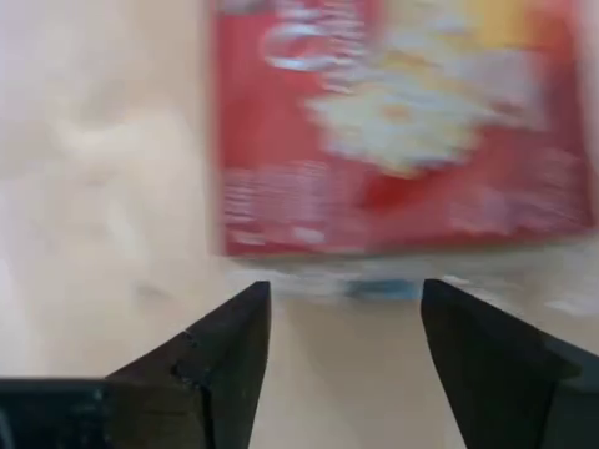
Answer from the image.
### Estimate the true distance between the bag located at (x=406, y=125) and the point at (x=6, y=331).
Approx. 16.6 cm

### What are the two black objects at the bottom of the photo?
Gripper fingers

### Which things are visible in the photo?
A red package, a pale surface and two black gripper fingers

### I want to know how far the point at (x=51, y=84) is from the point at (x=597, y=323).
Approx. 20.4 cm

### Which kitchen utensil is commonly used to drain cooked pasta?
A colander

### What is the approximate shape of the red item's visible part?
Rectangular

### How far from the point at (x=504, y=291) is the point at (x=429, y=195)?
Approx. 3.5 cm

